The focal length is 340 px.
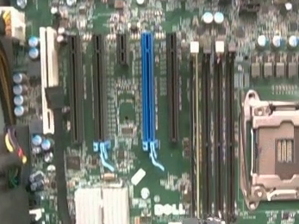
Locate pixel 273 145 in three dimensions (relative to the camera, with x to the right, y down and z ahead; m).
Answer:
(0.106, 0.029, 0.282)

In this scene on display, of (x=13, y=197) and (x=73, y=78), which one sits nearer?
(x=13, y=197)

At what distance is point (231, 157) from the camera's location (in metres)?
0.286

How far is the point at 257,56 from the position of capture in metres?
0.284

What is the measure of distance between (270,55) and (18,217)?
0.788 ft

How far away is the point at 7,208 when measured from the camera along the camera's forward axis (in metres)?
0.249

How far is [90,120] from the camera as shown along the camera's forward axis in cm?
29.9

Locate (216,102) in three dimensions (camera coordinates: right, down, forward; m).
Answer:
(0.057, -0.008, 0.286)

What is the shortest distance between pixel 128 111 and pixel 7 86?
102 mm

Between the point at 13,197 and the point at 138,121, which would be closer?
the point at 13,197

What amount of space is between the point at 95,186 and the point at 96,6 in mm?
155

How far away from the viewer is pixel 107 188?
296 millimetres

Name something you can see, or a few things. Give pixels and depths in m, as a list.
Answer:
- motherboard (131, 109): 0.295 m
- empty processor socket (283, 144): 0.282 m

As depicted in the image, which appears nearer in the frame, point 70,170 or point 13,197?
point 13,197

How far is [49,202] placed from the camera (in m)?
0.304

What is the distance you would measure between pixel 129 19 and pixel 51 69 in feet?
0.253

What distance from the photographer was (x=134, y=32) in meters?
0.293

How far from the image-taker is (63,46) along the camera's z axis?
29.8 centimetres
